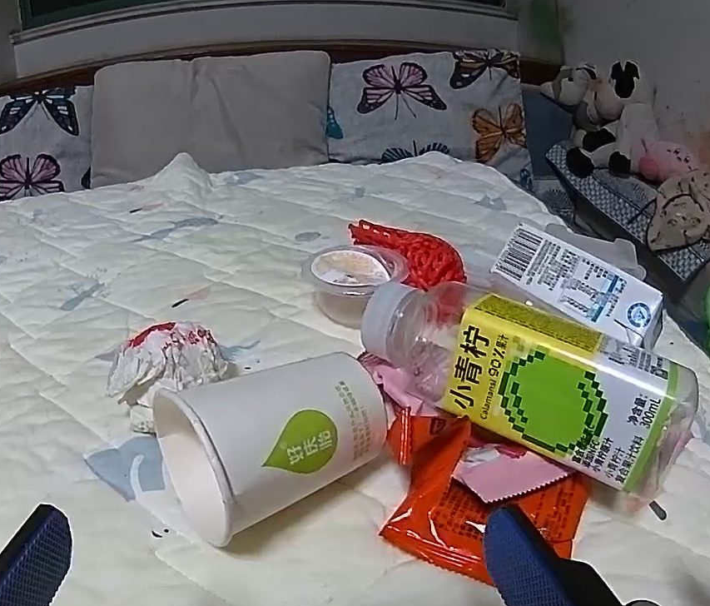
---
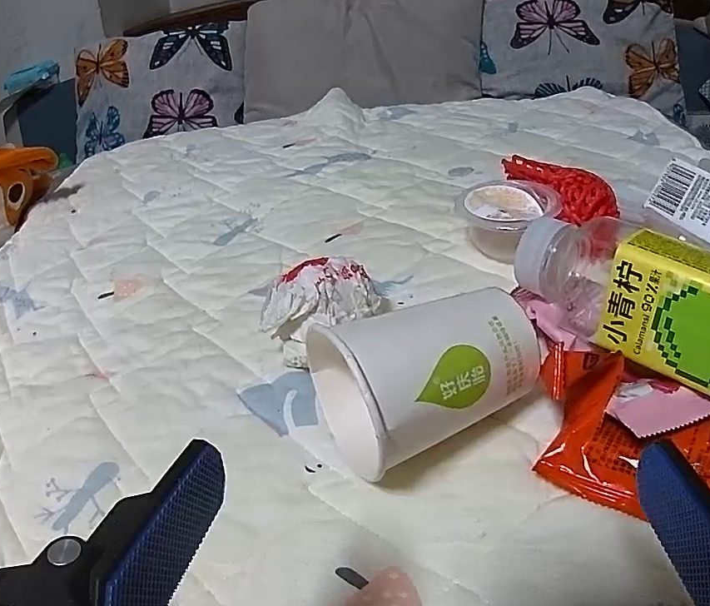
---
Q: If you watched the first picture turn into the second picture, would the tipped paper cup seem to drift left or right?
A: right
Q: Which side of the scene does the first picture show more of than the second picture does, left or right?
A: right
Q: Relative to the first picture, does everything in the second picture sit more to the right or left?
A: right
